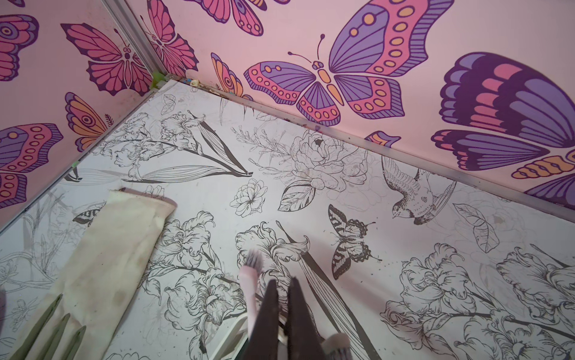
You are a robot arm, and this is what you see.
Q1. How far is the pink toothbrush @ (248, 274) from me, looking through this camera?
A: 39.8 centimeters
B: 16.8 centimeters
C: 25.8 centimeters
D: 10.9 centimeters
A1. D

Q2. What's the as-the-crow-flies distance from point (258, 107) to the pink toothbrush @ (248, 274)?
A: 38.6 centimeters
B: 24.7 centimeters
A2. A

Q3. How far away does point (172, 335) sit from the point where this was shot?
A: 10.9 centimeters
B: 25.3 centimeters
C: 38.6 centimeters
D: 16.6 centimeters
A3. B

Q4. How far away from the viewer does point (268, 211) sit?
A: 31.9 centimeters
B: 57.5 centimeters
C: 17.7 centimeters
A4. A

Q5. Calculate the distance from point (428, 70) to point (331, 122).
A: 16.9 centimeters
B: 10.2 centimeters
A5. A

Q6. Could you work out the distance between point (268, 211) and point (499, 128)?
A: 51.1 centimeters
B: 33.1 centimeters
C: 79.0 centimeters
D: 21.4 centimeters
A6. B

